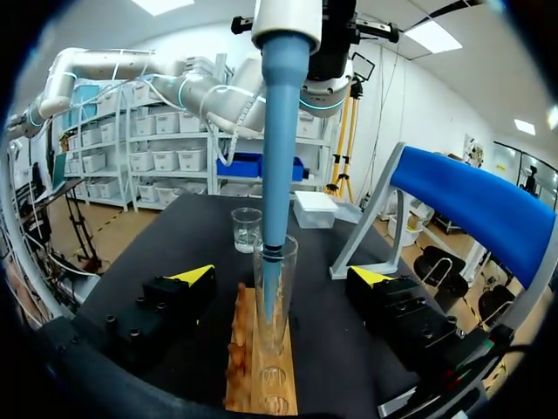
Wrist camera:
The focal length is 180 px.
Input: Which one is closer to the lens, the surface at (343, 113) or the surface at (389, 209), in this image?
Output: surface at (343, 113)
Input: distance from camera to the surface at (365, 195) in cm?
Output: 246
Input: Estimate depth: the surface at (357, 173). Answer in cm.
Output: 240
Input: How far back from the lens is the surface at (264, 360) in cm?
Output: 12
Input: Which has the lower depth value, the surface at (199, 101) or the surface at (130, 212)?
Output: surface at (199, 101)
